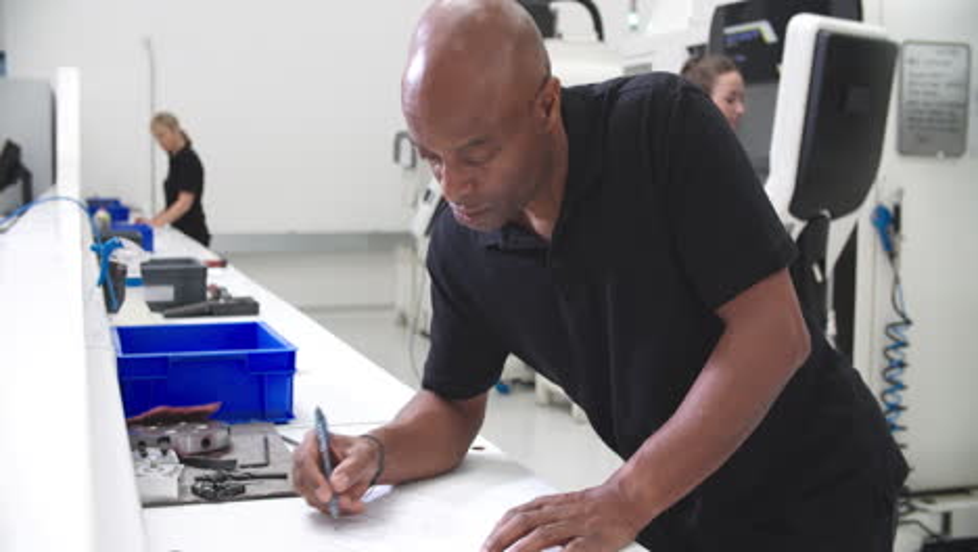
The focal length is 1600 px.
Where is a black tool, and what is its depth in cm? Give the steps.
Pixel: (216, 308)
Edge pixels: (164, 312), (260, 306)
Apparent size = √((260 - 164)² + (312 - 306)²) = 96 px
Real size ≈ 19.7 cm
Distance from the camera = focal length × real size / apparent size = 1600 × 19.7 / 96 = 328.3 cm
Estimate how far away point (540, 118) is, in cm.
189.7
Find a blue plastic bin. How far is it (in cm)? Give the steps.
Pixel: (207, 369)
Edge pixels: (118, 360), (291, 377)
Apparent size = √((291 - 118)² + (377 - 360)²) = 174 px
Real size ≈ 26.7 cm
Distance from the camera = focal length × real size / apparent size = 1600 × 26.7 / 174 = 245.5 cm
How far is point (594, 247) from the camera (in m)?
1.97
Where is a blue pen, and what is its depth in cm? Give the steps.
Pixel: (327, 454)
Edge pixels: (318, 408), (335, 517)
Apparent size = √((335 - 318)² + (517 - 408)²) = 110 px
Real size ≈ 14.4 cm
Distance from the camera = focal length × real size / apparent size = 1600 × 14.4 / 110 = 209.5 cm
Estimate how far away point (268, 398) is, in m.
2.46
